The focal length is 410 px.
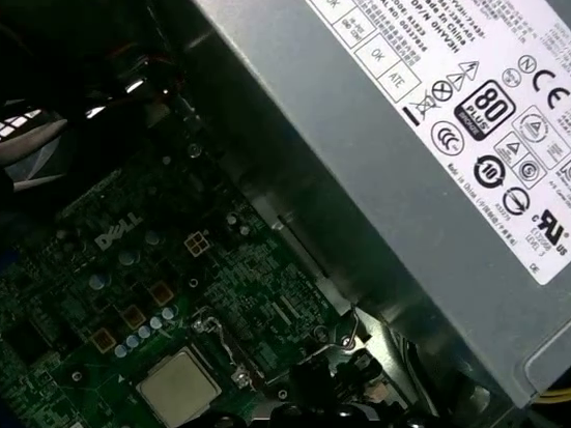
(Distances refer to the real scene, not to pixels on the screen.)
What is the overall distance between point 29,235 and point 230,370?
0.13 metres

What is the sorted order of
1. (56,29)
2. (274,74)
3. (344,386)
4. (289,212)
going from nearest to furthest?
(274,74)
(56,29)
(289,212)
(344,386)

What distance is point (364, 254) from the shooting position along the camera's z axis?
10.8 centimetres

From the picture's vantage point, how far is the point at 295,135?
0.09 m

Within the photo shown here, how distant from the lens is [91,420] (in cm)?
20.7

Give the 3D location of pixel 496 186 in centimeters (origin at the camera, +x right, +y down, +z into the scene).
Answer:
(4.4, -0.6, 8.5)

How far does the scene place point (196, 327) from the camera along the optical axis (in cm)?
21.3

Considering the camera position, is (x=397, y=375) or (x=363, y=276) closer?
(x=363, y=276)

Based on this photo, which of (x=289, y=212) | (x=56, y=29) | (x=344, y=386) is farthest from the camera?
(x=344, y=386)

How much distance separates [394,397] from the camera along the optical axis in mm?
213

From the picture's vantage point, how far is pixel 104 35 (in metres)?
0.15

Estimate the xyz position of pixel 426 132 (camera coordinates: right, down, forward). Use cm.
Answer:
(2.9, -1.7, 8.4)

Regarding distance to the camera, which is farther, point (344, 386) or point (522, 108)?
point (344, 386)

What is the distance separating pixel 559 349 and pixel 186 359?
0.17 meters

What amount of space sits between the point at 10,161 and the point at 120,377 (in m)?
0.13

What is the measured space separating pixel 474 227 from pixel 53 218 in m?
0.20

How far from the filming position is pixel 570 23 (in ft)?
0.29

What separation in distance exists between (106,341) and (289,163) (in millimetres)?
153

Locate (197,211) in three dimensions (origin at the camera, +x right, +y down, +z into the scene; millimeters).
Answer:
(-47, -1, 219)

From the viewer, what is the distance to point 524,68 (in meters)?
0.09

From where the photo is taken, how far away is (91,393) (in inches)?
8.19

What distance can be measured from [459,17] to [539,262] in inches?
2.14

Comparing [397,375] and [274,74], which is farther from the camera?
[397,375]
